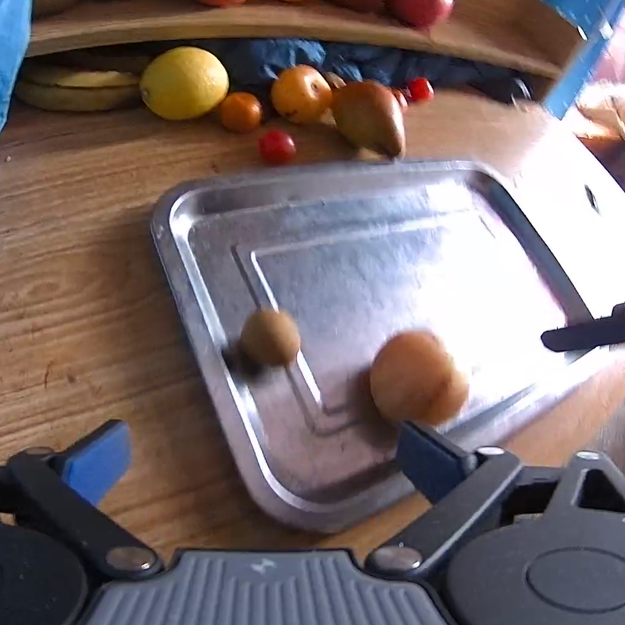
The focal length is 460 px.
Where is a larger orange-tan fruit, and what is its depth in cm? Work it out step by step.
Pixel: (417, 377)
Endpoints: (377, 410), (451, 355)
Span in pixels = √((451 − 377)² + (410 − 355)²) = 92 px
Actual span ≈ 4.4 cm
Distance from the camera = focal length × actual span / span in pixels = 460 × 4.4 / 92 = 22.0 cm
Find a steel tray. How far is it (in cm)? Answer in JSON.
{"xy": [199, 234], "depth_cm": 26.2}
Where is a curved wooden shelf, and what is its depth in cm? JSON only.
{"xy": [260, 23], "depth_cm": 30.0}
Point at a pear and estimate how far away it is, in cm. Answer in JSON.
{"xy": [368, 116], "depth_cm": 30.6}
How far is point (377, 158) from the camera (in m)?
0.34
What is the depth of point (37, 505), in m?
0.07
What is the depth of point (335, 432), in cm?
21.9
